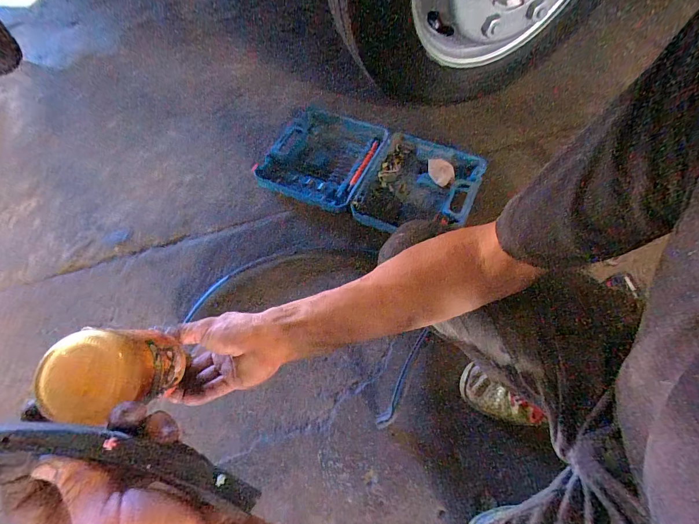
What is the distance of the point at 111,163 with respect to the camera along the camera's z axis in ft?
2.746

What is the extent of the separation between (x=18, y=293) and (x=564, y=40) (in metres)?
1.331

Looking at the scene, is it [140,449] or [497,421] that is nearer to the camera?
[140,449]

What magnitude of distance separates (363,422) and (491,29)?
2.749 ft

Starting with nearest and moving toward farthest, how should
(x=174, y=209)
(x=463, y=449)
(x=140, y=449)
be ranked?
(x=140, y=449), (x=463, y=449), (x=174, y=209)

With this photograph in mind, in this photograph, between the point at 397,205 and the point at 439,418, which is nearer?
the point at 439,418

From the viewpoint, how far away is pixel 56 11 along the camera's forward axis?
986 millimetres

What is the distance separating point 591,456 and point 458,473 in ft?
0.774

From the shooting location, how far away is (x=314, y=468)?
1.824ft

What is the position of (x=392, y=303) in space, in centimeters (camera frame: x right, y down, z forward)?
(4.2, 4.1, 34.2)

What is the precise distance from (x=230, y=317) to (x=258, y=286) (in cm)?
38.0

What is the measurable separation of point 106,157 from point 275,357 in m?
0.799

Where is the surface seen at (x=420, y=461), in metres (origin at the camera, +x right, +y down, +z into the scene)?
(0.115, 0.323, 0.561)

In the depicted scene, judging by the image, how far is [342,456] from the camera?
1.857 ft

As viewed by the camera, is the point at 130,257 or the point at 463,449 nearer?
the point at 463,449

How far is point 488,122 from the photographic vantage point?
3.335 feet

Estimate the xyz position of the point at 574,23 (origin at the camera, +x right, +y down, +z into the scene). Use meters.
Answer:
(0.538, -0.570, 0.829)

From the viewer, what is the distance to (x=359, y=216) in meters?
0.739

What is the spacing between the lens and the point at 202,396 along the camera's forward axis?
35.6 centimetres

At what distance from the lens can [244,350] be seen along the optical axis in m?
0.341

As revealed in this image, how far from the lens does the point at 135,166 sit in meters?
0.838

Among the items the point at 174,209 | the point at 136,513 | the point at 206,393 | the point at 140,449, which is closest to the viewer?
the point at 136,513

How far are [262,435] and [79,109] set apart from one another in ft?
3.232
